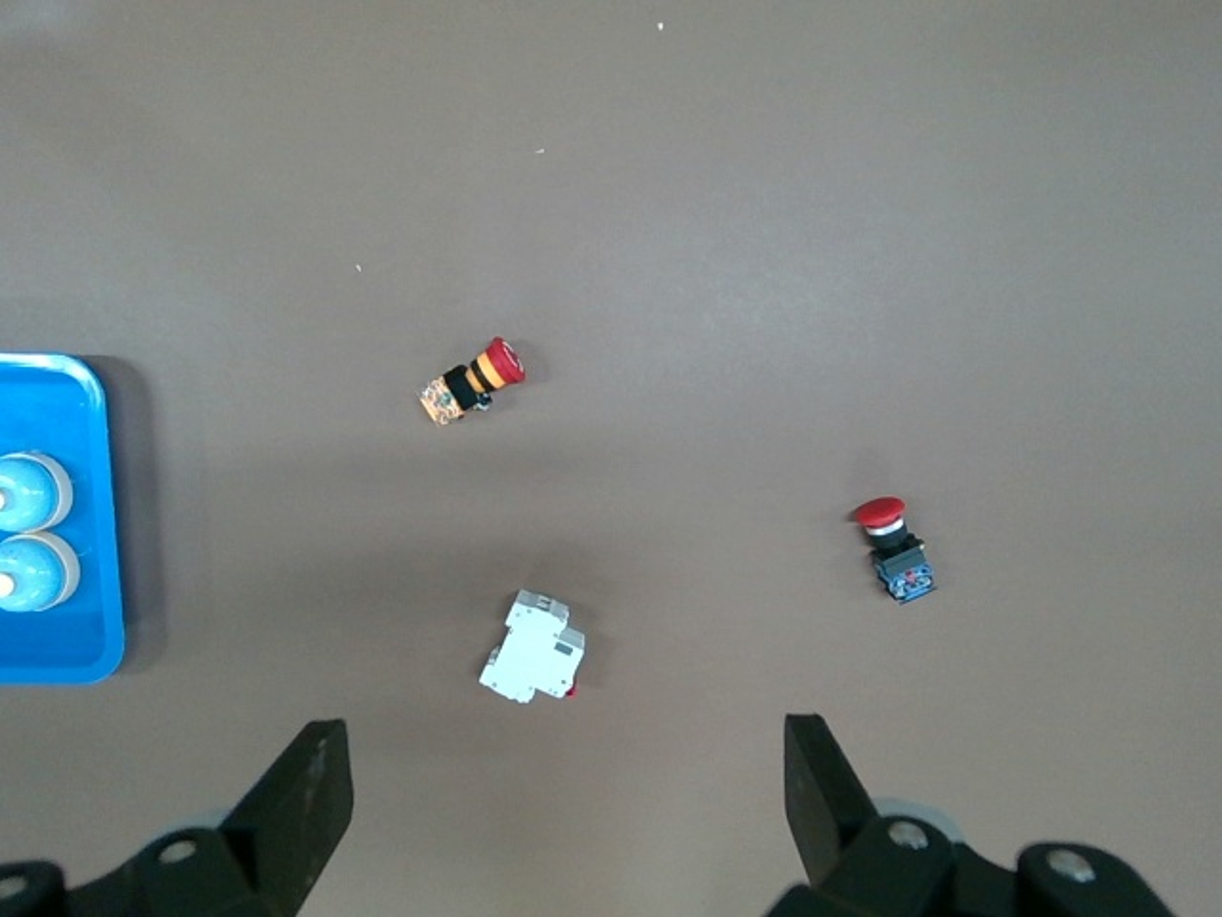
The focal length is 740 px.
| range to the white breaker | 22.7 inches |
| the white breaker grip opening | 2.3 inches |
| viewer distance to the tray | 23.1 inches |
